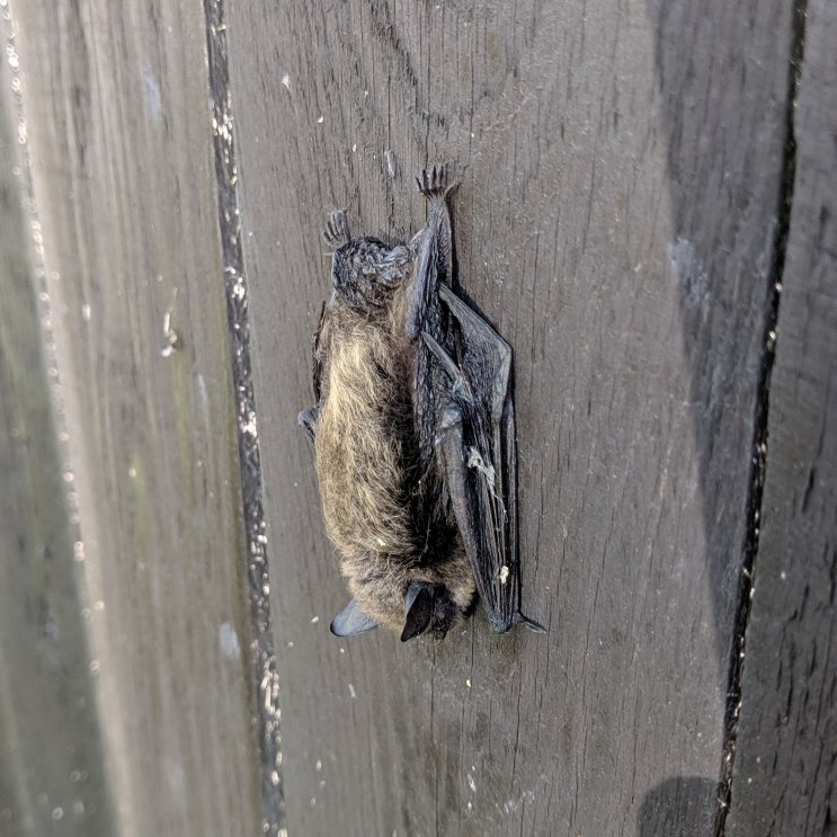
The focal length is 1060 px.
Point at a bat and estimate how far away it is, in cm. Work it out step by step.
Pixel: (413, 436)
Edges: (417, 179), (437, 635)
Size in pixels = sqrt((437 - 417)^2 + (635 - 179)^2) = 456 px
True size ≈ 6.0 cm
Depth = focal length * true size / size in pixels = 1060 * 6.0 / 456 = 13.9 cm
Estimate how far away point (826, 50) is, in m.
0.10
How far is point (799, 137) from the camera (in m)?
0.10
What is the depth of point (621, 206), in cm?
10.8
